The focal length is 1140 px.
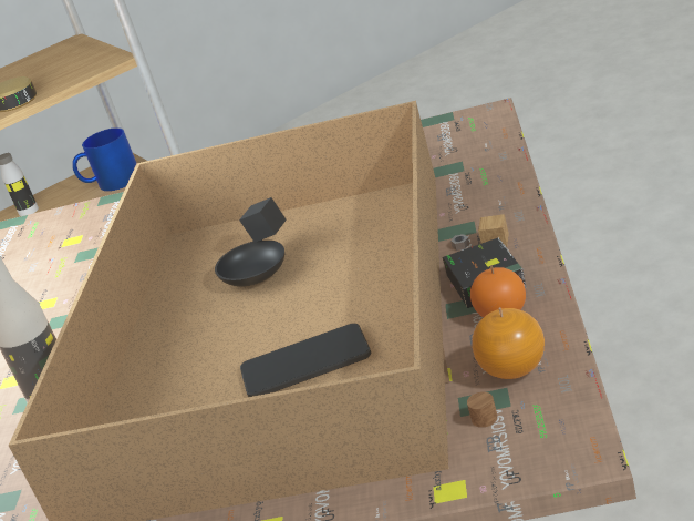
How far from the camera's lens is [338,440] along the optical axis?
106.1 cm

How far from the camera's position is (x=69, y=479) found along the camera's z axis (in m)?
1.101

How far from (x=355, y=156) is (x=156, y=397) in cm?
46.2

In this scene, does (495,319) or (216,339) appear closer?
(495,319)

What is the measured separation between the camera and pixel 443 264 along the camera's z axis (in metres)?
1.387

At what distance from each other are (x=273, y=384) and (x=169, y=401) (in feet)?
0.420

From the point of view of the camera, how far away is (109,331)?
53.67 inches

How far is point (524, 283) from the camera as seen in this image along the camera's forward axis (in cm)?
129.2

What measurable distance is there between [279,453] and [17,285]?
379 millimetres

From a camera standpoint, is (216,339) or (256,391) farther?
(216,339)

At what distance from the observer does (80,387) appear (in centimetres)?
125.3

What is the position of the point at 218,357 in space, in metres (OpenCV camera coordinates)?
(-0.150, 0.113, 1.336)

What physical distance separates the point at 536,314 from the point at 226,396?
1.161ft

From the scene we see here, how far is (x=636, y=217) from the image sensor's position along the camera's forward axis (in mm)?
2877

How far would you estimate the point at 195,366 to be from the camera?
1.333 metres

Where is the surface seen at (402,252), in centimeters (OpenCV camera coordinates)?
(7.0, -1.0, 143.1)

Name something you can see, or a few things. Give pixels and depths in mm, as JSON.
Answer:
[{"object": "cylinder", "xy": [482, 409], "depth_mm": 1099}, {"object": "bowl", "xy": [250, 263], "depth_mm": 1501}, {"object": "cube", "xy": [494, 228], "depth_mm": 1370}, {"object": "phone", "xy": [304, 360], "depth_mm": 1269}]

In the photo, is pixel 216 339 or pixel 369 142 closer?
pixel 216 339
